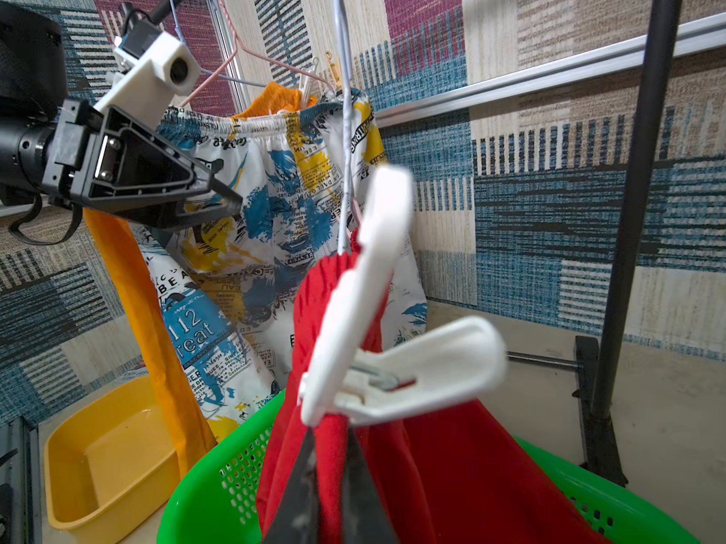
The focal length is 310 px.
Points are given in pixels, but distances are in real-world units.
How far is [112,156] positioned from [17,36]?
11.0cm

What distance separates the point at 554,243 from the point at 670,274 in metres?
0.142

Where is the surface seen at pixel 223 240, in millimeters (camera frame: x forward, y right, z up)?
(384, -186, 38)

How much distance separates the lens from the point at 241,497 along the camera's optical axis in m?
0.322

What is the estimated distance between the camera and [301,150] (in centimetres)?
44.9

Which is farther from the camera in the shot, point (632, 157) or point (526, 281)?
point (526, 281)

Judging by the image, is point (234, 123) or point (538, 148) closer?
point (234, 123)

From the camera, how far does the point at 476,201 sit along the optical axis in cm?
61.1

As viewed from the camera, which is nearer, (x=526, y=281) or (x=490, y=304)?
(x=526, y=281)

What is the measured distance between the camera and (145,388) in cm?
53.4

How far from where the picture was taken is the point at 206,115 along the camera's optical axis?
354 millimetres

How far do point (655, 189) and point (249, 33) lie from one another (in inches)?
35.04

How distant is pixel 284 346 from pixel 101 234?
0.926 feet

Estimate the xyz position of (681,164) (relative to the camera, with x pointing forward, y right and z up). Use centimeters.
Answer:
(43.8, 40.4, 12.8)

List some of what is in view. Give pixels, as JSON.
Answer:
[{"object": "white plastic clothespin", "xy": [355, 318]}]

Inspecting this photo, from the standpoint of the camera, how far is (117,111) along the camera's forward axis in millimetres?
201

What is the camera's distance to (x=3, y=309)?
54.3cm

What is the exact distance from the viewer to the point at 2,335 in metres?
0.546
